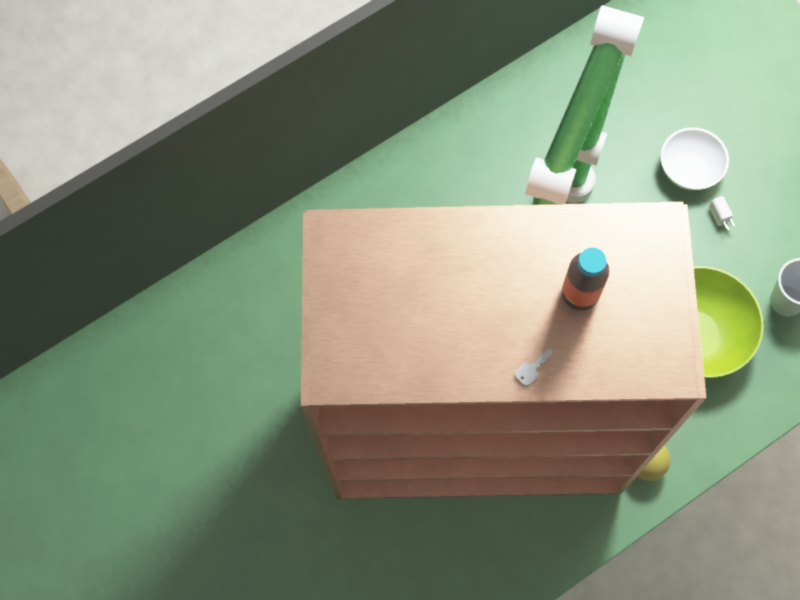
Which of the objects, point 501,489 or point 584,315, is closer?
point 584,315

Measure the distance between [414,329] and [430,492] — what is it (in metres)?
0.618

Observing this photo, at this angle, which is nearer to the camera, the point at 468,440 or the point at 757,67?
the point at 468,440

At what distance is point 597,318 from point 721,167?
82.3 centimetres

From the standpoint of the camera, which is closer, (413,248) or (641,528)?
(413,248)

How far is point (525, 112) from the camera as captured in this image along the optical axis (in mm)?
2199

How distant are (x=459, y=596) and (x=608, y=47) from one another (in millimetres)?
875

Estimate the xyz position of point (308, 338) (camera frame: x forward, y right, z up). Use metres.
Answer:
(1.415, -0.107, -0.045)

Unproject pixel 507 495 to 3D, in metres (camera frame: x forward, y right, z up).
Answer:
(1.968, 0.174, -0.317)

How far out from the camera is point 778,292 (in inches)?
78.74

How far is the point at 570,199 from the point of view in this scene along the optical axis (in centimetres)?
212.3

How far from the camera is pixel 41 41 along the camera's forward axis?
3351 mm

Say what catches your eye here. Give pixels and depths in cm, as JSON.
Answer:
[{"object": "key", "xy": [531, 369], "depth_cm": 139.5}, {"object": "charger", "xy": [721, 212], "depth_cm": 209.1}]

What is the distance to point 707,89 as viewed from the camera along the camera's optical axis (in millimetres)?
2209

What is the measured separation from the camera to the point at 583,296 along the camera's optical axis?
137.5 cm

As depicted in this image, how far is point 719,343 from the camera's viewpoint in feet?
6.711

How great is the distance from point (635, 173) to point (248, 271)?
70.5 centimetres

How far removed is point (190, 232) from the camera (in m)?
2.021
